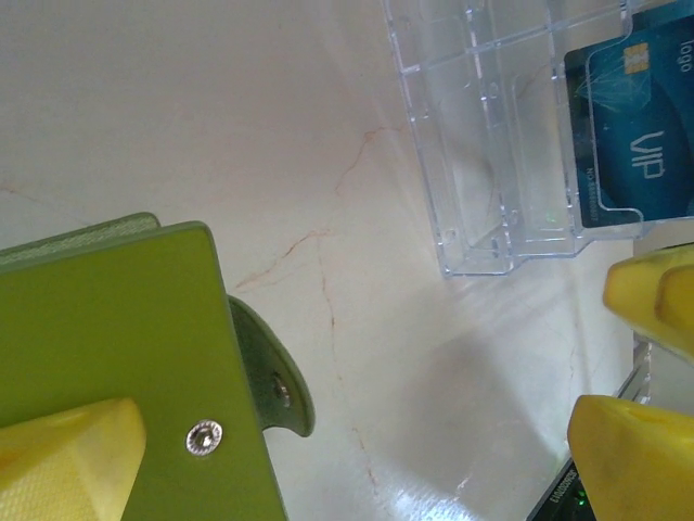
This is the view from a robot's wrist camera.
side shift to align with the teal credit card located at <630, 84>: 12 cm right
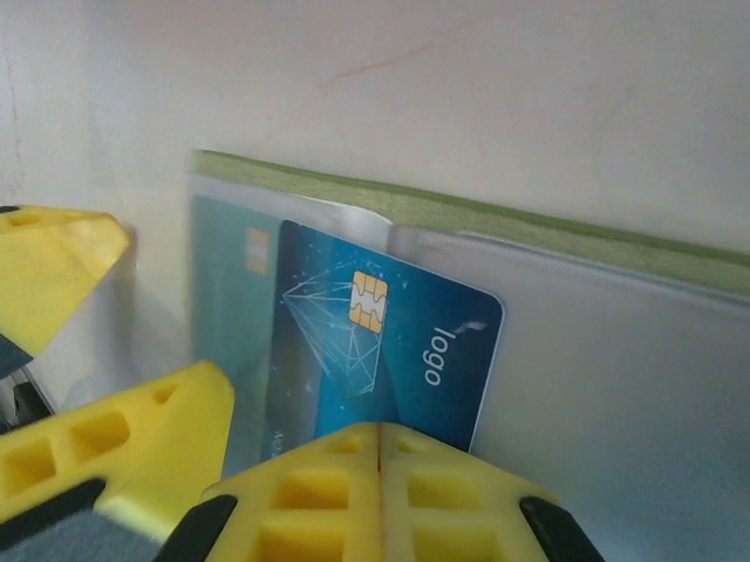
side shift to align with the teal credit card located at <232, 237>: 4 cm left
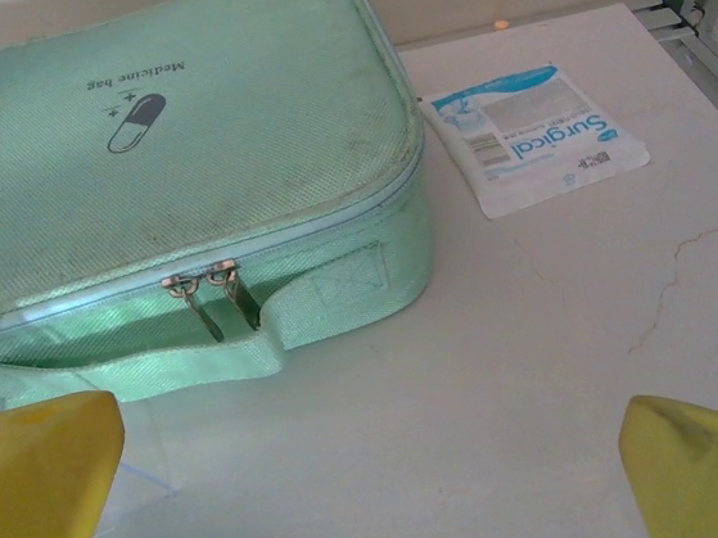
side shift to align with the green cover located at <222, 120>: 7 cm left
